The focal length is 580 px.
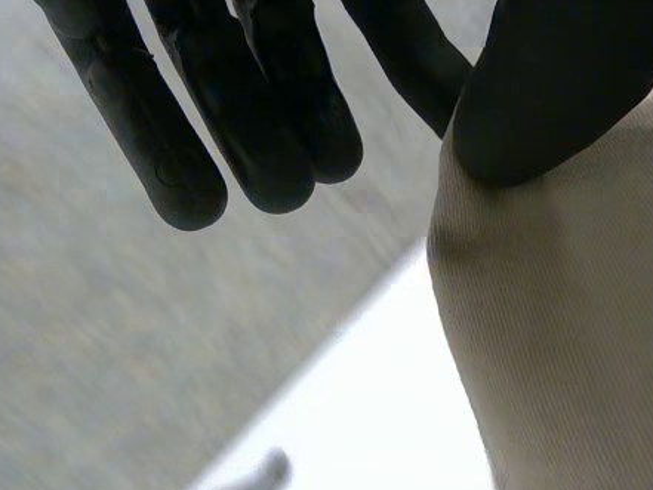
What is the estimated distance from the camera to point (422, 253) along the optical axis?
0.766 m

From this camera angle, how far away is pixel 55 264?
0.667 metres

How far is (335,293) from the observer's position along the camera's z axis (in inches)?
30.18

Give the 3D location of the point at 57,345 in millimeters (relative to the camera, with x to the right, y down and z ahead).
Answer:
(-307, 114, 676)

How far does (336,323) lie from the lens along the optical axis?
0.771m

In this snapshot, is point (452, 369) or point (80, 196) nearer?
point (452, 369)

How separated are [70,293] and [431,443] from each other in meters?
0.442

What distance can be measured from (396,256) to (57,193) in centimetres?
42.4

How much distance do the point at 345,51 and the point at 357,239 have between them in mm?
245

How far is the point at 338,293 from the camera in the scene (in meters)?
0.768

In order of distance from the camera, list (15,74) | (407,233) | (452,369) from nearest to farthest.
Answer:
1. (452,369)
2. (15,74)
3. (407,233)

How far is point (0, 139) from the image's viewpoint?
2.097 feet

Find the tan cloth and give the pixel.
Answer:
(640, 363)

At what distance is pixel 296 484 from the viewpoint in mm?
562

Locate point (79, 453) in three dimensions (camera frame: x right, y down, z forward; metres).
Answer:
(-0.287, 0.243, 0.694)

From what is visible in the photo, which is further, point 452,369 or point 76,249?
point 76,249

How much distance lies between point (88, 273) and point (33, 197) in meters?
0.103

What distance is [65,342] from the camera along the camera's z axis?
2.224 feet
